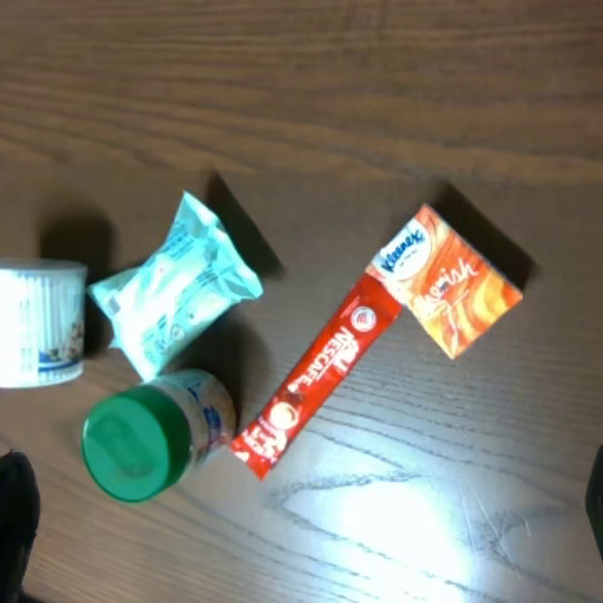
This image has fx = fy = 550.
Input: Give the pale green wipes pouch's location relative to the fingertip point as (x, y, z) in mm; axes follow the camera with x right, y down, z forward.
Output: (-95, -34, 271)
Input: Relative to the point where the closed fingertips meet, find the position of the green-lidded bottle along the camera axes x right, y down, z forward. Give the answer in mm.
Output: (-82, 39, 215)
